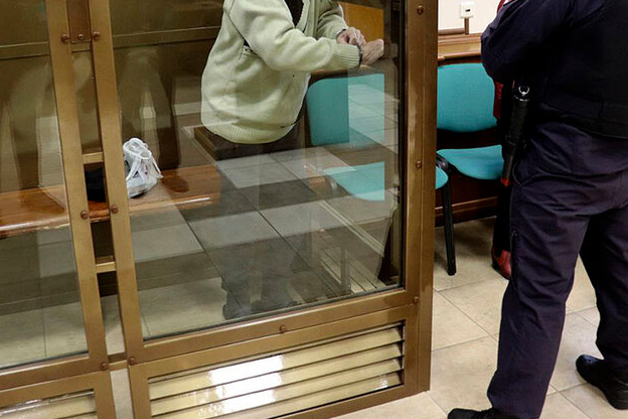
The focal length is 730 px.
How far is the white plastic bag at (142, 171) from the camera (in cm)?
184.4
